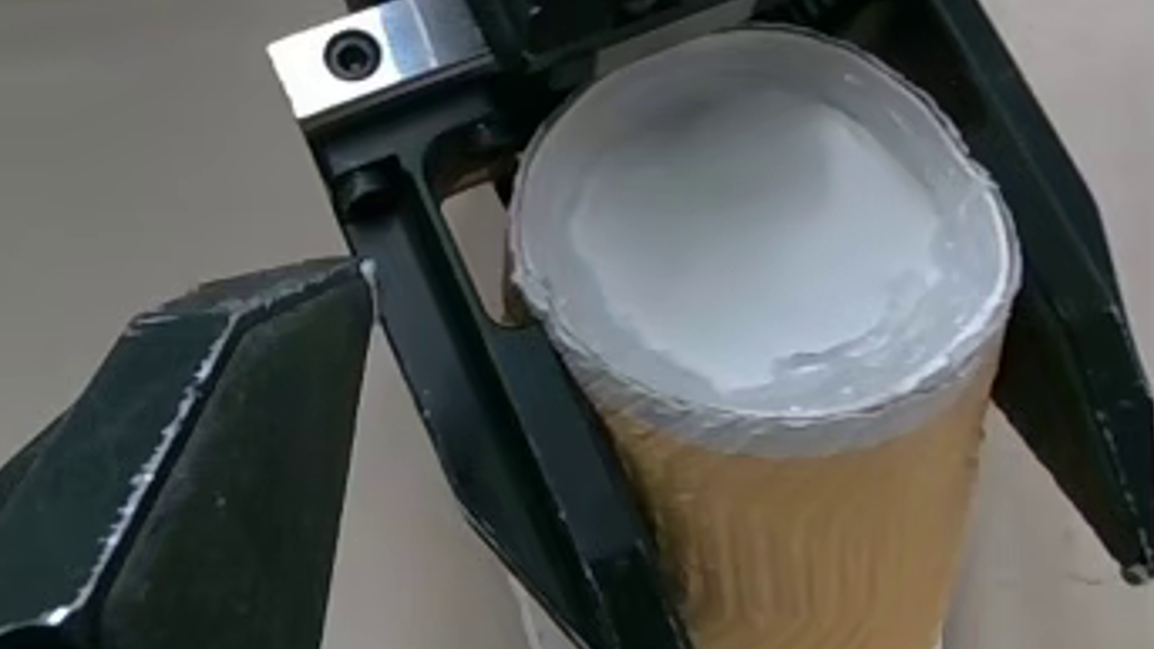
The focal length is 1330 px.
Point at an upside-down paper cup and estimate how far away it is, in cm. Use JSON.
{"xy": [758, 408], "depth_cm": 12.4}
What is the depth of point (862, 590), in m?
0.143
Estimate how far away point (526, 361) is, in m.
0.132
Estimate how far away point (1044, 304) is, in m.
0.150
